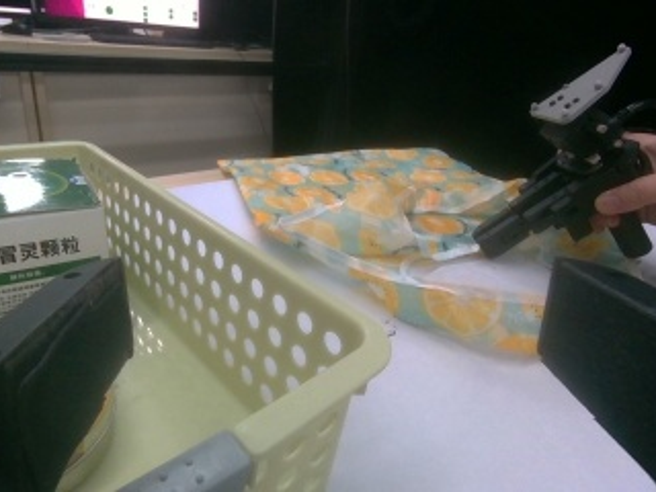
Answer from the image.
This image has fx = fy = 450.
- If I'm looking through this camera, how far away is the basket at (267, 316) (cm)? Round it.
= 19
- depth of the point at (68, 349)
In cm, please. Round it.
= 7
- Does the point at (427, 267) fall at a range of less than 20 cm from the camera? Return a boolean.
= False
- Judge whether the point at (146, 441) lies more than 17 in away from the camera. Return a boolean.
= False
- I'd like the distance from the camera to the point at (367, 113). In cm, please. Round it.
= 141
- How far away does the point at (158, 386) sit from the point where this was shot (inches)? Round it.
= 9
